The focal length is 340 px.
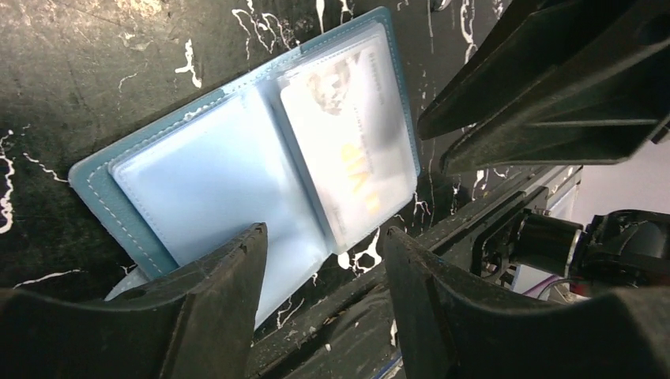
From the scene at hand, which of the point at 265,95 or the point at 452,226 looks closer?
the point at 265,95

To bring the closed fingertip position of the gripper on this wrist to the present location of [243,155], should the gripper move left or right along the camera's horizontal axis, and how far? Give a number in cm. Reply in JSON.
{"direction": "left", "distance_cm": 3.1}

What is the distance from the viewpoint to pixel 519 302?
0.067 m

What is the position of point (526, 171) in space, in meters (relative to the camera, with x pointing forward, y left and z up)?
(0.402, -0.235, 0.025)

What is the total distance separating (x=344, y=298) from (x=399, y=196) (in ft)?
0.245

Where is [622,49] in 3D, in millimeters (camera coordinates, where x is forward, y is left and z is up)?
(109, -95, 46)

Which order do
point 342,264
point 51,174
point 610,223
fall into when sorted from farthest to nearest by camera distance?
point 610,223
point 342,264
point 51,174

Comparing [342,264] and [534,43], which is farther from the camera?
[342,264]

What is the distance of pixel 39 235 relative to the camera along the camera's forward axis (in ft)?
0.334

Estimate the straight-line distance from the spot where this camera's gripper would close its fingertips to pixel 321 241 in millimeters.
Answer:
26

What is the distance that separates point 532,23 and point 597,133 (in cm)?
5.8

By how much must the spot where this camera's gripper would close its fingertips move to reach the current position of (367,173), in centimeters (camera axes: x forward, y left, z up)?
(2.9, -2.3, 2.8)

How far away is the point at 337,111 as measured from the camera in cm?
15.6

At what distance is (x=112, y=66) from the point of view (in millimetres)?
105

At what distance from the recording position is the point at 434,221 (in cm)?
27.3

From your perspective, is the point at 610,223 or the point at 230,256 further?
the point at 610,223

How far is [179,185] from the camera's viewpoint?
0.120 meters

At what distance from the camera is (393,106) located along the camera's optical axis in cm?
17.7

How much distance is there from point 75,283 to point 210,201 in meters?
0.050

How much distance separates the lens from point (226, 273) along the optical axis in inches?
3.67

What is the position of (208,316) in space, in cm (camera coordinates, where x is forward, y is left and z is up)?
(8.0, 2.8, -2.9)

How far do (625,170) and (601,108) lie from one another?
553mm

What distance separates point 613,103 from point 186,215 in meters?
0.171

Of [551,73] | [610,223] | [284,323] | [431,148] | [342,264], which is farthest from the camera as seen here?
[610,223]

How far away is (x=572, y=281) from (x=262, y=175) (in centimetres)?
35.6

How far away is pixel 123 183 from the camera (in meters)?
0.108

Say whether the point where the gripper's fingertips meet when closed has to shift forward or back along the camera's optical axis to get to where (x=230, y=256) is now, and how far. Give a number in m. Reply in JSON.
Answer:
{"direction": "back", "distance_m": 0.045}
